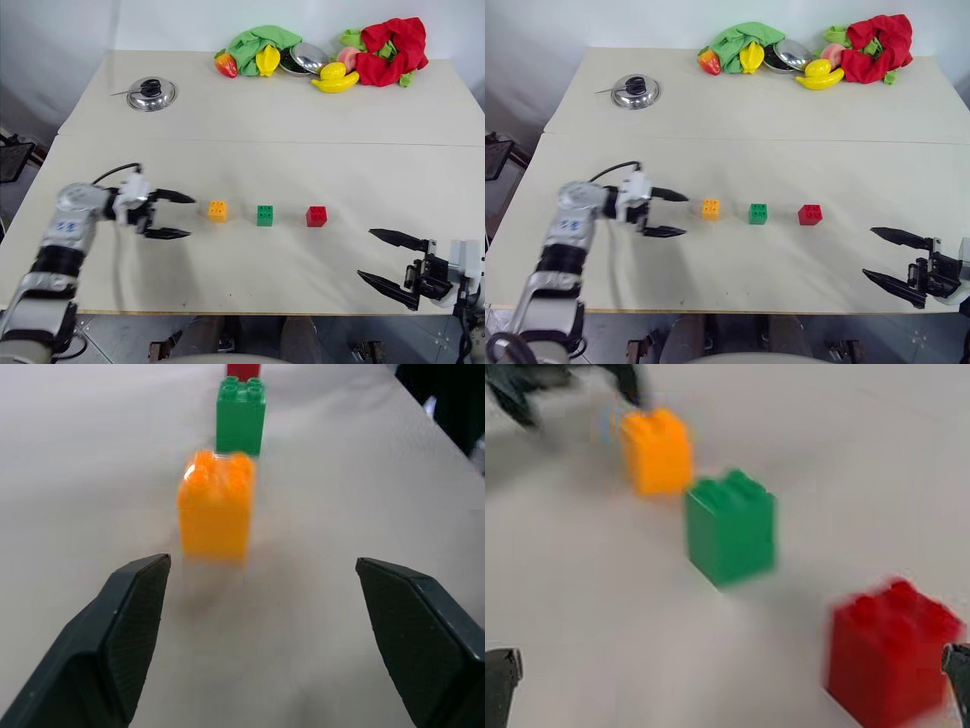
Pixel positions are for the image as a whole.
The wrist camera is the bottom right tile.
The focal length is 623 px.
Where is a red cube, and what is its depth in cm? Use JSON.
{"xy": [894, 653], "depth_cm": 20.0}
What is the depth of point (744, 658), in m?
0.261
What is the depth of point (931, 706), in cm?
22.5
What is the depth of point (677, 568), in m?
0.322
